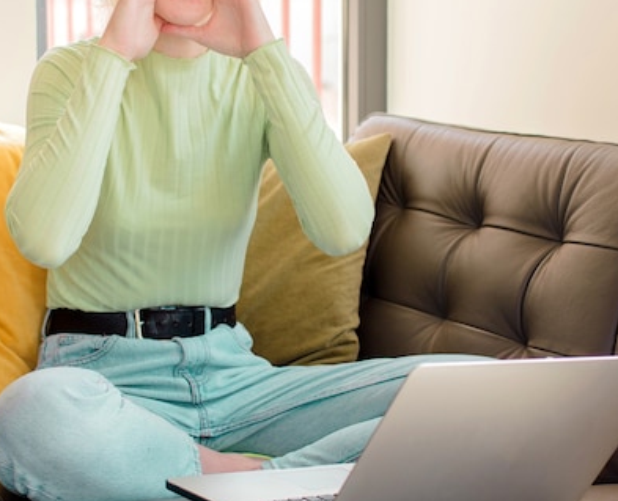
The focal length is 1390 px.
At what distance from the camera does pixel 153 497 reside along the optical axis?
172 cm

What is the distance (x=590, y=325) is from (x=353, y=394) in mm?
346

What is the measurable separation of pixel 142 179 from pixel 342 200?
0.92 feet

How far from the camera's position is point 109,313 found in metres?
1.90

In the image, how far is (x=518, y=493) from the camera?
158 centimetres

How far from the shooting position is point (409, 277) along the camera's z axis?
7.42 ft

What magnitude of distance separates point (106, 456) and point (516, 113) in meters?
1.40

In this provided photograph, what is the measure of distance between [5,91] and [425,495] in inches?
66.1

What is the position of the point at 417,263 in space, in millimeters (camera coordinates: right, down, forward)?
(175, 20, 2248)

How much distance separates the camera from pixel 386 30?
323 centimetres

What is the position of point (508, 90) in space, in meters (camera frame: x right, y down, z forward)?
(0.40, -0.32, 2.80)

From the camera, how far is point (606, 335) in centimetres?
192

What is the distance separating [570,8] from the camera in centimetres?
261

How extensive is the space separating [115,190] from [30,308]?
312 mm

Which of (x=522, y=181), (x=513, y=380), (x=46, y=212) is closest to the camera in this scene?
(x=513, y=380)

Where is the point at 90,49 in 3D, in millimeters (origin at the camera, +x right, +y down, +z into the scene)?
(-297, -274, 1870)

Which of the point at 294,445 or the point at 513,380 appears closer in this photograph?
the point at 513,380

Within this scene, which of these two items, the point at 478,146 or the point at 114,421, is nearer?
the point at 114,421

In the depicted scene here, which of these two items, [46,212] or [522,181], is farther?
[522,181]

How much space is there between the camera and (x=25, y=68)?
2893 millimetres

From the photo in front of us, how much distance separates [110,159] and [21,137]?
0.50 metres

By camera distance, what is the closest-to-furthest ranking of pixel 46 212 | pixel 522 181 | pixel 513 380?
pixel 513 380, pixel 46 212, pixel 522 181

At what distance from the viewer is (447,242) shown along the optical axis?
2214 mm
